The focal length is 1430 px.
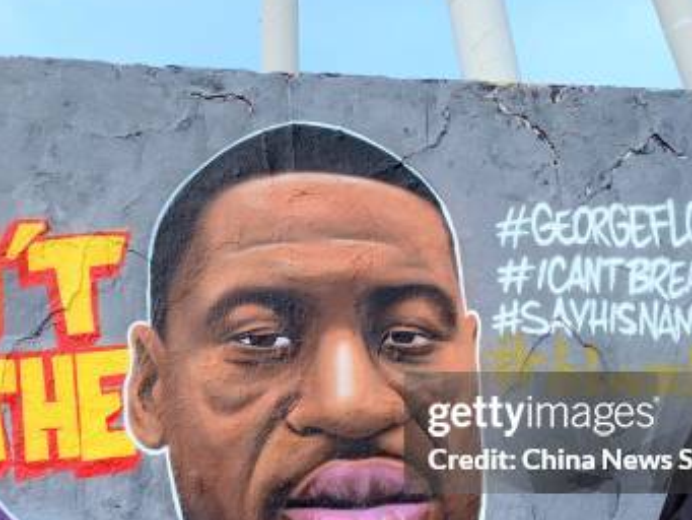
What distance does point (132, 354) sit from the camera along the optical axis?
5706 mm

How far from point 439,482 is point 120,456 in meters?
1.32

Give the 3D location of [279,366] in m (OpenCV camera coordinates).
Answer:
(-0.27, 0.43, 5.79)

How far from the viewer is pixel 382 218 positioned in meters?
5.99

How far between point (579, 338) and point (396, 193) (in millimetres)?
1011

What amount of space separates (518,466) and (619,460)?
0.47 m

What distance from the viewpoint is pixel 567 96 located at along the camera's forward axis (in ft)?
20.7

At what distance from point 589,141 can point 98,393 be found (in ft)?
7.84

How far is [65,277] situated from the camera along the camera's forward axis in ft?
18.7

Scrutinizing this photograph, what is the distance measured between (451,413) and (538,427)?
40 cm

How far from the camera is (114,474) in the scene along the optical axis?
5.64 meters

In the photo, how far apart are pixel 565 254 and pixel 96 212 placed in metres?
2.02

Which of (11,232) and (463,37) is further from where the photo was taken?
(463,37)

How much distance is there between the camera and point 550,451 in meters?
6.10

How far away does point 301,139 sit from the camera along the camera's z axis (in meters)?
5.97

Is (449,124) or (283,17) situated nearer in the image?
(449,124)

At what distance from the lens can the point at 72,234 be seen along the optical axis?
5726 millimetres

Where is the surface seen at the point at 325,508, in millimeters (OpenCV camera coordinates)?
(-82, 1008, 5786)

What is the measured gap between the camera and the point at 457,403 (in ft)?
19.7

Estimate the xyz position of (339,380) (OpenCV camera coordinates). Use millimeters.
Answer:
(-25, 492, 5822)
